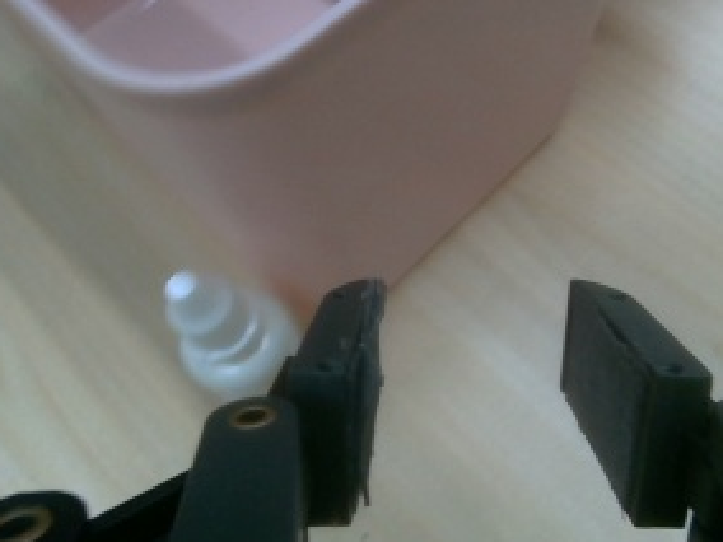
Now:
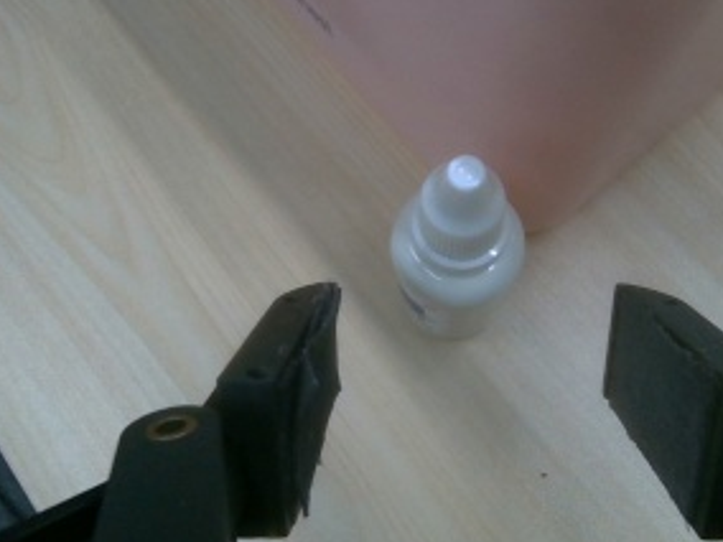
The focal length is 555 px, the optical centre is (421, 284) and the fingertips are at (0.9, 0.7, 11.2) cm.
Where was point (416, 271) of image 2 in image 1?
[196, 366]
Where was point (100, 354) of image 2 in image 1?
out of view
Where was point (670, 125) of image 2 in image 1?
[454, 219]
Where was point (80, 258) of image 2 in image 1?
out of view
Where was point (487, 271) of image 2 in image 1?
[253, 356]
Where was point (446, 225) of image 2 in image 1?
[190, 326]
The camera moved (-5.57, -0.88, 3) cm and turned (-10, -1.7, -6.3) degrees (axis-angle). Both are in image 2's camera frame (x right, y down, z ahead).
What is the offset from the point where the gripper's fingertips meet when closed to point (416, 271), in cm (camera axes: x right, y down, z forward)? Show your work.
Same point in image 1: (196, 366)
Lens distortion: small
Without the rotation = (196, 366) rotated by (10, 1.7, 6.3) degrees = (214, 245)
Parallax in x = 214 - 416 = -202 px
Pixels from centre = 214 - 421 = -207 px
Depth = (focal length × move right - pixels from centre × move ahead) / parallax = (555 × (-5.57) - (-207) × 3) / (-202) = (-3091.35 - (-621)) / (-202) = -2470.35 / (-202) = 12.2 cm
Right of the camera = (x - centre x) × depth / focal length = (416 - 421) × 12.2 / 555 = -0.1 cm
Down from the camera = (y - centre y) × depth / focal length = (271 - 284) × 12.2 / 555 = -0.3 cm
From the fingertips = (right, down, depth) - fingertips = (-0.1, -0.3, 12.2) - (0.9, 0.7, 11.2) = (-1.0, -1.0, 1.0) cm
Between the fingers? maybe
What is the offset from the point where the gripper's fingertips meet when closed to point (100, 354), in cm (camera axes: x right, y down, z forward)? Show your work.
Same point in image 1: out of view, so can't triangulate
Depth by eye ≈ 17.3 cm
Right of the camera = (x - centre x) × depth / focal length = (100 - 421) × 17.3 / 555 = -10.0 cm
Down from the camera = (y - centre y) × depth / focal length = (354 - 284) × 17.3 / 555 = 2.2 cm
From the fingertips = (right, down, depth) - fingertips = (-10.0, 2.2, 17.3) - (0.9, 0.7, 11.2) = (-10.9, 1.5, 6.1) cm
Between the fingers? no
